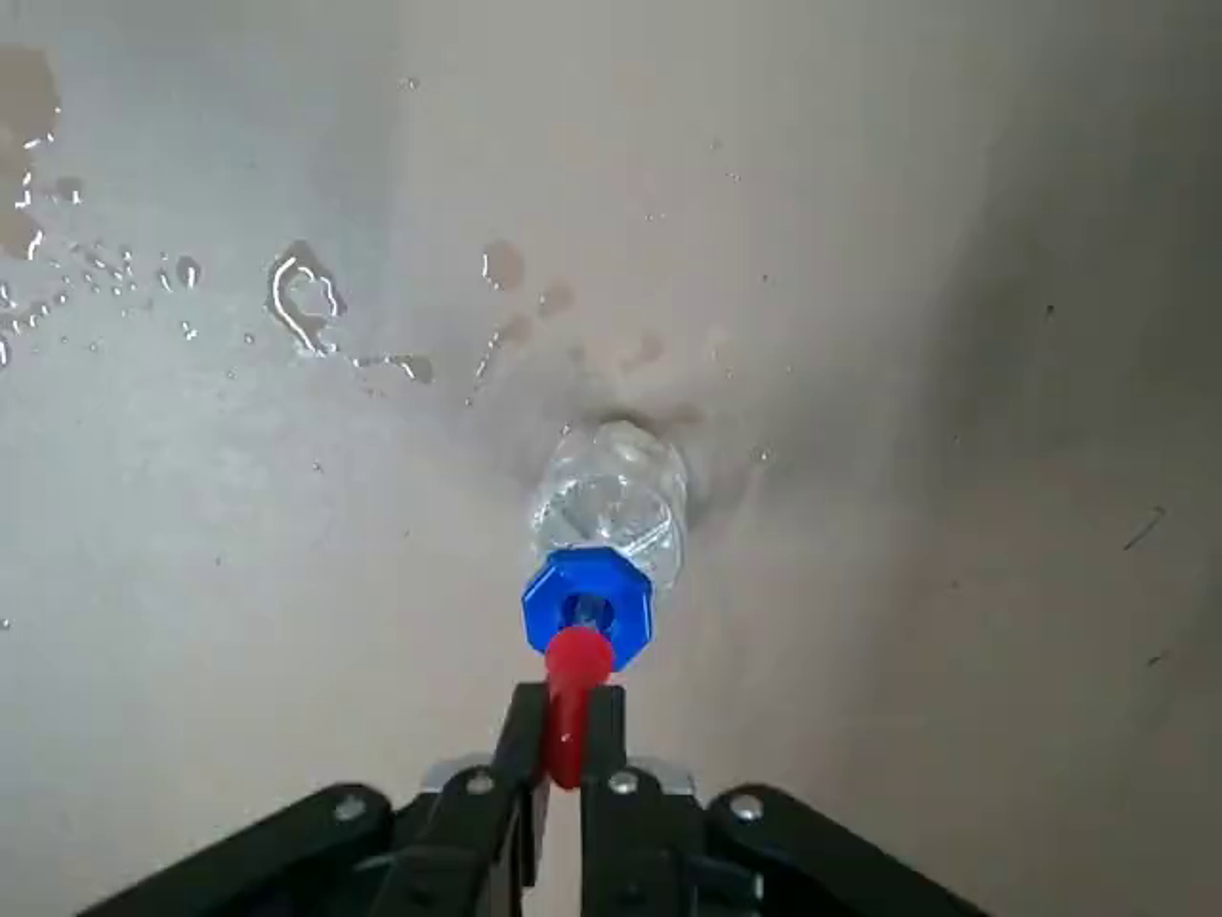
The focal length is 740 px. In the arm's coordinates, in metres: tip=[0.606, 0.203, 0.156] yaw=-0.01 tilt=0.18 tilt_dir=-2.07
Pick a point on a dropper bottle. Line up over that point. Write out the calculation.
Dropper bottle: at (602, 526)
Going straight down, the gripper lands at: (593, 633)
Gap right in the image ~ -0.002 m
Gap up in the image ~ 0.011 m
Image right, in the arm's axes = (cos(yaw), sin(yaw)) = (cos(-0.01), sin(-0.01)) = (1.000, -0.010)
Image up, in the arm's axes = (-sin(yaw), cos(yaw)) = (0.010, 1.000)
Move = gap right * image right + gap up * image up = -0.002 * (1.000, -0.010) + 0.011 * (0.010, 1.000) = (-0.002, 0.011) m
New position = tip + move = (0.606, 0.203) + (-0.002, 0.011) = (0.604, 0.214) m
Distance to move = sqrt((-0.002)**2 + 0.011**2) = 0.011 m
Lined up before moving (within 0.02 m)? 0.011 < 0.02, so yes
